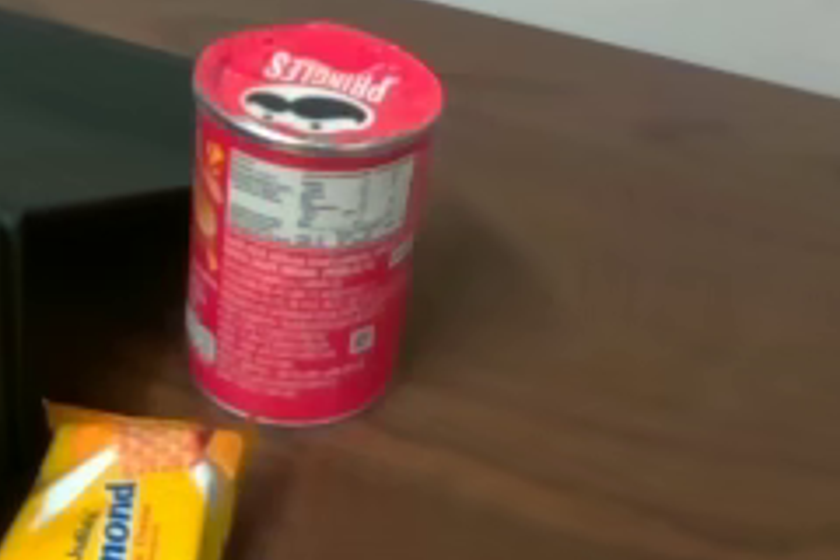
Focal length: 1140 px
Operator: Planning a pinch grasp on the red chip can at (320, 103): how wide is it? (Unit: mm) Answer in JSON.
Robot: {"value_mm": 61}
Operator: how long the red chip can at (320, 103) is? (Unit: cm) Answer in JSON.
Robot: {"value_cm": 11.9}
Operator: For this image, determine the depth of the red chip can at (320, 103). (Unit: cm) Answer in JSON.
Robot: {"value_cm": 31.3}
